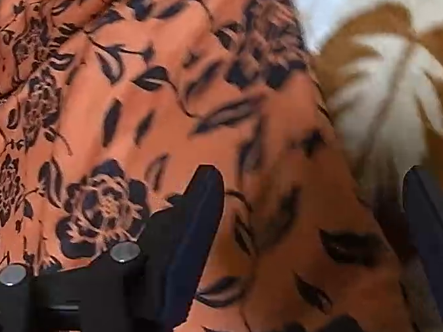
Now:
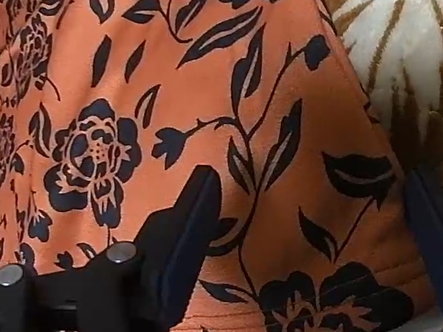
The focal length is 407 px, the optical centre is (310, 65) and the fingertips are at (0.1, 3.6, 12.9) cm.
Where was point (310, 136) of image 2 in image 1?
[306, 212]
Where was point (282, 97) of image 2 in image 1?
[282, 178]
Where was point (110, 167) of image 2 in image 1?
[120, 222]
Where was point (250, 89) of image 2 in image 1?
[253, 168]
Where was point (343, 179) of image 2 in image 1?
[336, 249]
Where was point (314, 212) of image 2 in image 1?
[309, 274]
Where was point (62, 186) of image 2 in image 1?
[73, 235]
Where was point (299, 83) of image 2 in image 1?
[297, 167]
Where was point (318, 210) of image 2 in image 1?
[312, 273]
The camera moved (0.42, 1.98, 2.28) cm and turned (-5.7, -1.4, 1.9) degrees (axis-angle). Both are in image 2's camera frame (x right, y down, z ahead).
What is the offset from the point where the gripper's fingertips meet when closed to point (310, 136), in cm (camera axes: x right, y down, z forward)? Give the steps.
In image 1: (306, 212)
Lens distortion: too large to triangulate
Depth by eye ≈ 14.5 cm
Right of the camera = (x − centre x) × depth ÷ focal length = (310 − 310) × 14.5 ÷ 407 = 0.0 cm
Down from the camera = (y − centre y) × depth ÷ focal length = (136 − 65) × 14.5 ÷ 407 = 2.5 cm
From the fingertips = (right, down, depth) − fingertips = (0.0, 2.5, 14.5) − (0.1, 3.6, 12.9) = (-0.1, -1.1, 1.6) cm
Between the fingers? no
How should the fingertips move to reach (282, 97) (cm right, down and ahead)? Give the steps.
In image 1: (282, 178)
Lens distortion: too large to triangulate
Depth by eye ≈ 15.4 cm
Right of the camera = (x − centre x) × depth ÷ focal length = (282 − 310) × 15.4 ÷ 407 = -1.1 cm
Down from the camera = (y − centre y) × depth ÷ focal length = (97 − 65) × 15.4 ÷ 407 = 1.2 cm
From the fingertips = (right, down, depth) − fingertips = (-1.1, 1.2, 15.4) − (0.1, 3.6, 12.9) = (-1.2, -2.4, 2.5) cm
Between the fingers? no
